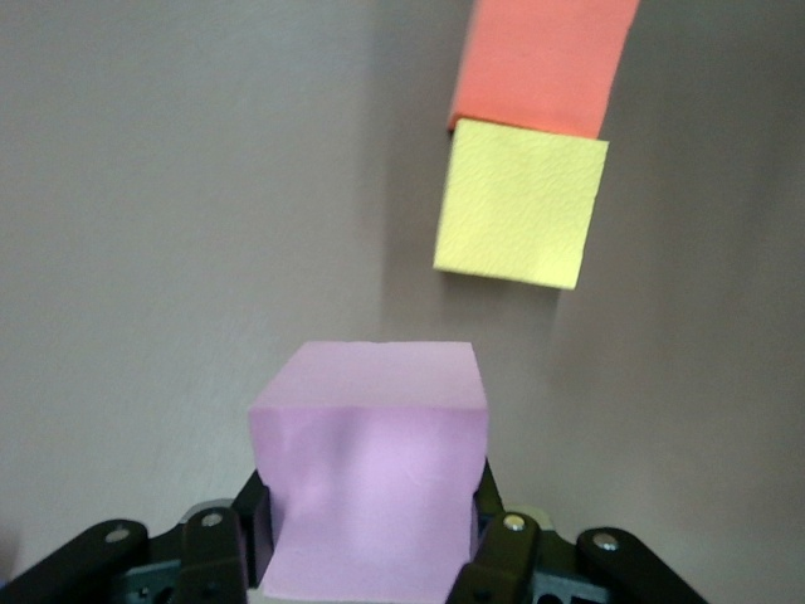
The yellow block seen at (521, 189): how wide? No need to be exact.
about 6 cm

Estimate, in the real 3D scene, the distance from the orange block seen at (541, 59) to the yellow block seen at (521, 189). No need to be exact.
about 5 cm

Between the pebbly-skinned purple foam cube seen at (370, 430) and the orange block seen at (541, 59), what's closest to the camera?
the pebbly-skinned purple foam cube

